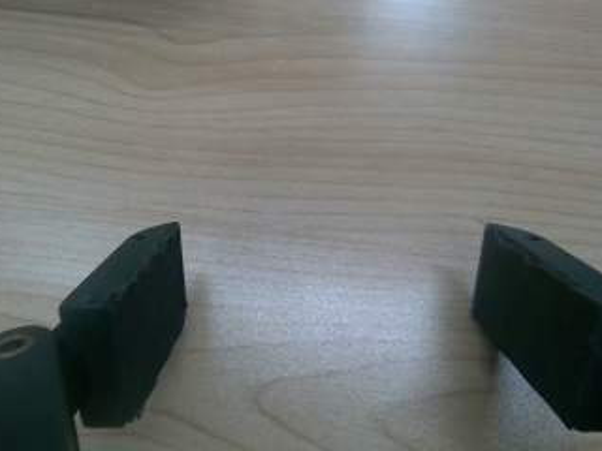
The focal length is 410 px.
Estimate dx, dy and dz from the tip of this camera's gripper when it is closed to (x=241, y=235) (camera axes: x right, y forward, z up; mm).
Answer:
(-24, 3, 3)

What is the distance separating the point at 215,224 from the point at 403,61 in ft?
0.306

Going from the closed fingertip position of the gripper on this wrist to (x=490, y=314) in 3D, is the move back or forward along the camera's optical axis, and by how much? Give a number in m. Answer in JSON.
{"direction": "back", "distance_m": 0.023}

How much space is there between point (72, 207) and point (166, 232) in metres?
0.053

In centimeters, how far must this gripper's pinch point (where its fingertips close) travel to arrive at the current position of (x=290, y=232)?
1.2

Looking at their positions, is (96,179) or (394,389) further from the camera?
(96,179)

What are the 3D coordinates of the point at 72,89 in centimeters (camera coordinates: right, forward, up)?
(-8.1, 14.3, 4.9)

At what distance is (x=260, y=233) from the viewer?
116 millimetres

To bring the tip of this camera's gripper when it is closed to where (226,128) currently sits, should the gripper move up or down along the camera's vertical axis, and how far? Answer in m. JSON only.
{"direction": "up", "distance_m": 0.038}

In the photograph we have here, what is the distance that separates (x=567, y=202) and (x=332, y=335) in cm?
8.2

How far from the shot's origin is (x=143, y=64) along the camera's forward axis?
0.491 feet

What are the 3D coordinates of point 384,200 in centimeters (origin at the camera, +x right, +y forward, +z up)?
(2.5, 12.2, 0.8)

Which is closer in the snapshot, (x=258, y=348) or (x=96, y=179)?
(x=258, y=348)

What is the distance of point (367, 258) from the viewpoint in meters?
0.113

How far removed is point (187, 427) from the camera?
0.092m

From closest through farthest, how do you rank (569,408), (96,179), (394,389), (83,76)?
(569,408) → (394,389) → (96,179) → (83,76)

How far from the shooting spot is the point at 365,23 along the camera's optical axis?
0.530ft

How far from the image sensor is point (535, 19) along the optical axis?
0.536 feet

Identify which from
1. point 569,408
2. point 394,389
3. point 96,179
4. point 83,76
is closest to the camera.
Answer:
point 569,408

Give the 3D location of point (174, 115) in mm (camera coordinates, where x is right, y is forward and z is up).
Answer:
(-43, 137, 37)

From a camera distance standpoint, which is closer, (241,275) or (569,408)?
(569,408)

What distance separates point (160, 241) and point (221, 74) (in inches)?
3.47

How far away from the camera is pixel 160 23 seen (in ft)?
0.529

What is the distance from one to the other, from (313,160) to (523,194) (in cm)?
6.4

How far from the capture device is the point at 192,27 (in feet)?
0.525

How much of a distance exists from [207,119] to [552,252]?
0.107 metres

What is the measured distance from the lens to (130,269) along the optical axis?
7.0 centimetres
